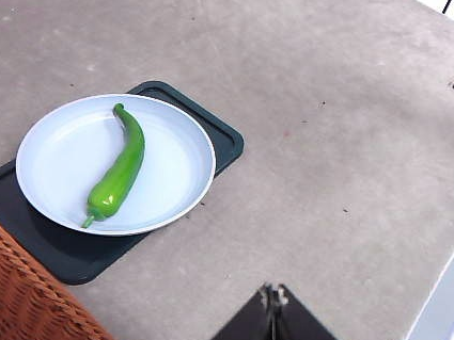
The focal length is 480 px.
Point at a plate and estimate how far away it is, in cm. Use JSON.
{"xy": [69, 148], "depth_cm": 54.4}
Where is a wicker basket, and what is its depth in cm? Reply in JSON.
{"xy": [8, 335], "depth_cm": 40.8}
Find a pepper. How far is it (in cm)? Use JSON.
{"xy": [108, 194], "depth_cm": 48.8}
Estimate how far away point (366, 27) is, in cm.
81.9
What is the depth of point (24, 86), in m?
0.60
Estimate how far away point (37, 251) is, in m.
0.47
